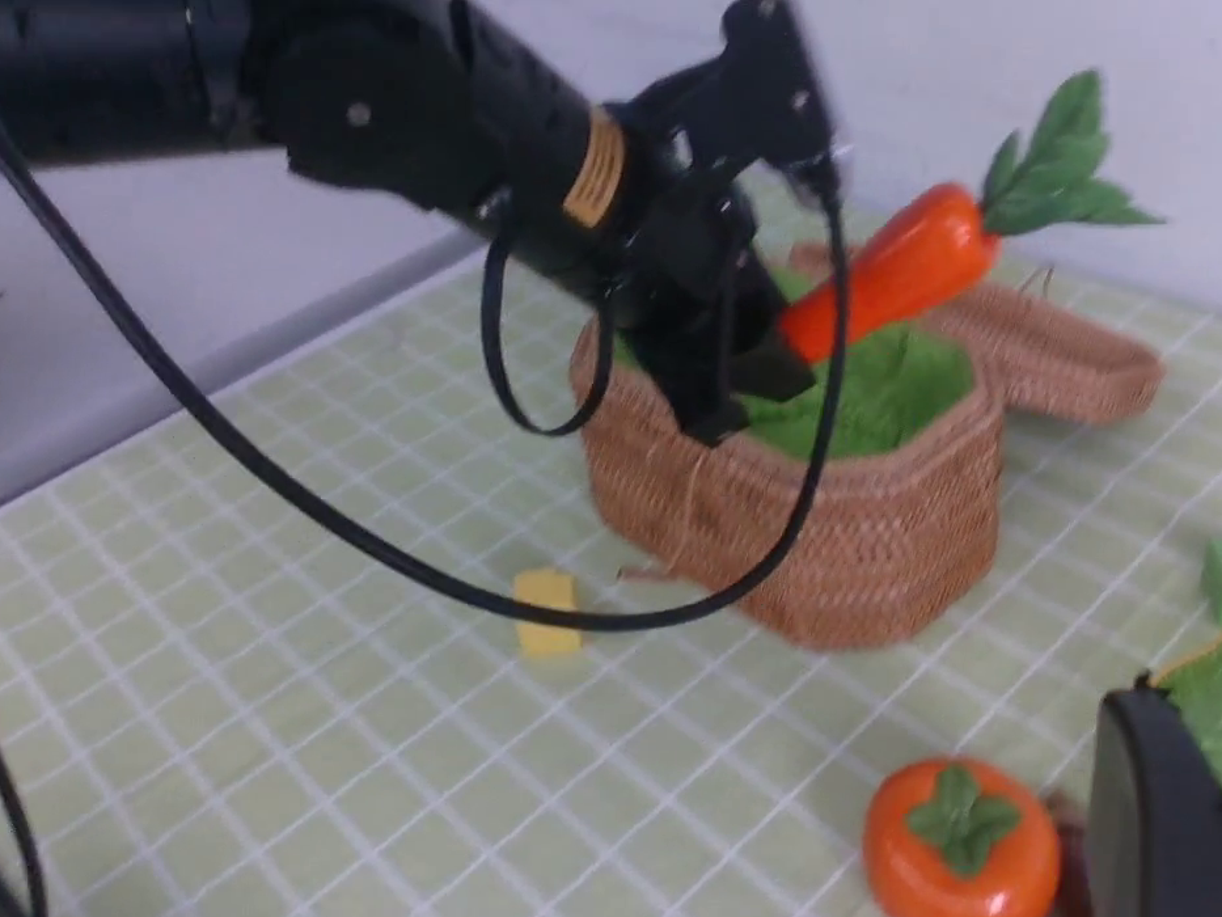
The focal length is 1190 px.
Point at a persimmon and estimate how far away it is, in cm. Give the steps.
Pixel: (958, 839)
Edges: (863, 848), (1060, 848)
Size in pixels = 1060 - 863 = 197 px
Real size ≈ 8.6 cm
Distance = focal length × real size / size in pixels = 1190 × 8.6 / 197 = 51.9 cm
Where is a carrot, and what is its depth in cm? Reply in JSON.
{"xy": [929, 256], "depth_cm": 48.4}
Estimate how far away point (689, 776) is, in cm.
63.4
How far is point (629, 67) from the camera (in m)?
1.22
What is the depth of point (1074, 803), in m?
0.59
